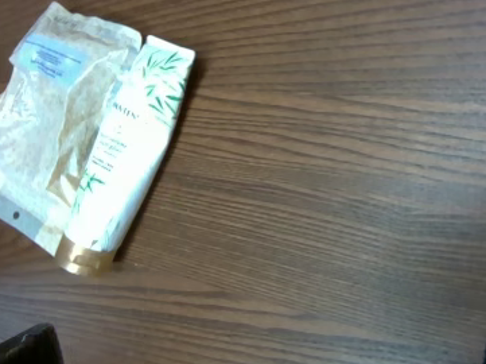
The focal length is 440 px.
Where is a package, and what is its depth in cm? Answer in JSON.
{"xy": [20, 175], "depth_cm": 42.3}
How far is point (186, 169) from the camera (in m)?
0.38
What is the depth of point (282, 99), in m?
0.34
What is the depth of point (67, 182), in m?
0.40
